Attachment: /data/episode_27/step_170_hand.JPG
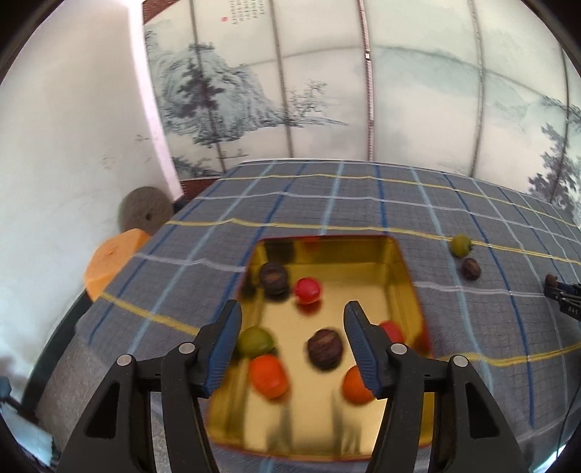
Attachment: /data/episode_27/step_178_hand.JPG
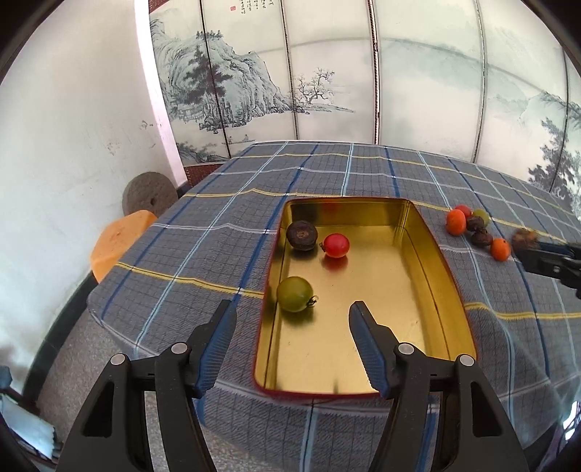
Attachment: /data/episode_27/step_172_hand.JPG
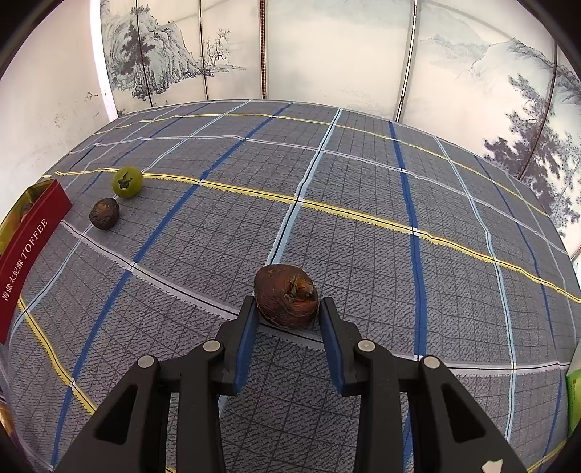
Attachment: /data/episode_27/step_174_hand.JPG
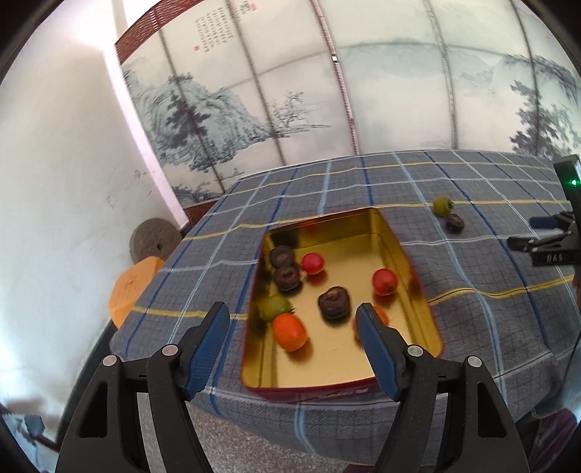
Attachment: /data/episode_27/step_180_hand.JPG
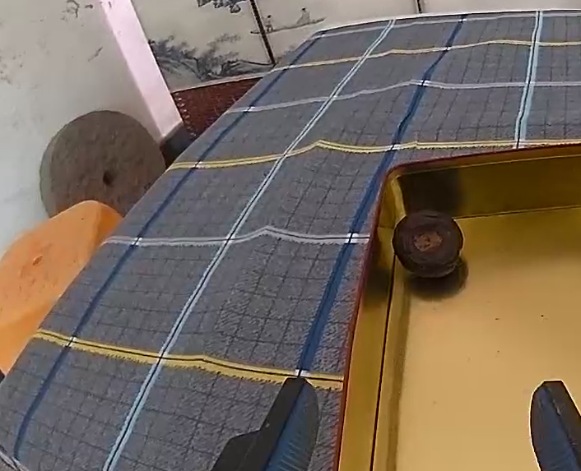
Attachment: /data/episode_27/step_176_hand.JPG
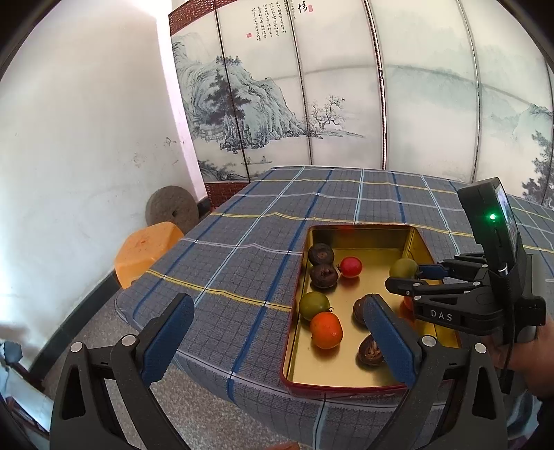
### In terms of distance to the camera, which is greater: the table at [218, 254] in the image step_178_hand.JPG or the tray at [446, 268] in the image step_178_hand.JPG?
table

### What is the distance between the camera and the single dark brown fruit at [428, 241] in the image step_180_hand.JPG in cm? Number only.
27.6

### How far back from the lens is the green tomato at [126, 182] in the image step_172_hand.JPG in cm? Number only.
18.3

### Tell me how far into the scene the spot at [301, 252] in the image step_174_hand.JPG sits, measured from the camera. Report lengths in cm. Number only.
35.2

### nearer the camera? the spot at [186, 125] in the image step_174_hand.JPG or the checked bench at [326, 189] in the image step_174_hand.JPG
checked bench at [326, 189] in the image step_174_hand.JPG

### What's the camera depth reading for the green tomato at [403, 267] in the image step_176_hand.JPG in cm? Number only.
21.1

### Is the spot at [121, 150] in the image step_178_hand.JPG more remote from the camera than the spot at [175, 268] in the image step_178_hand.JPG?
Yes.

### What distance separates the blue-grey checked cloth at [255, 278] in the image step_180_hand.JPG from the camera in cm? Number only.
34.0

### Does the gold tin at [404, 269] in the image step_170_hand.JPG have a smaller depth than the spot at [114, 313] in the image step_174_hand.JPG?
Yes.

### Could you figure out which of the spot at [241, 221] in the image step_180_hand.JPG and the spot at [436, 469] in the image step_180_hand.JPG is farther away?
spot at [241, 221] in the image step_180_hand.JPG

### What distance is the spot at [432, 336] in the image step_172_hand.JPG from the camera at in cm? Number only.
11.4

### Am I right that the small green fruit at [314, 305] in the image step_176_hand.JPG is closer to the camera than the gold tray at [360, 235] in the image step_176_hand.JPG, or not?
Yes.

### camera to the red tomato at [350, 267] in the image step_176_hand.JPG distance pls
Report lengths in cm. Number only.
27.6

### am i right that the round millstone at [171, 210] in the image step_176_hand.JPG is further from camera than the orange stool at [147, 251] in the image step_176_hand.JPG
Yes.

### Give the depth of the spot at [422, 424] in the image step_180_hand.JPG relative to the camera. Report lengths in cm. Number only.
22.0

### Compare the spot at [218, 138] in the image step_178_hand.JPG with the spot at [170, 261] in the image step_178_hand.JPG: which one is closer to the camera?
spot at [170, 261] in the image step_178_hand.JPG

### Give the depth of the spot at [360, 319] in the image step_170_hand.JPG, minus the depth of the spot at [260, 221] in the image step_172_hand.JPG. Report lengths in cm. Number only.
-8.4

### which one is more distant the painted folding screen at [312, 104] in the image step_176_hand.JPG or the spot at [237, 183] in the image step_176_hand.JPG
spot at [237, 183] in the image step_176_hand.JPG

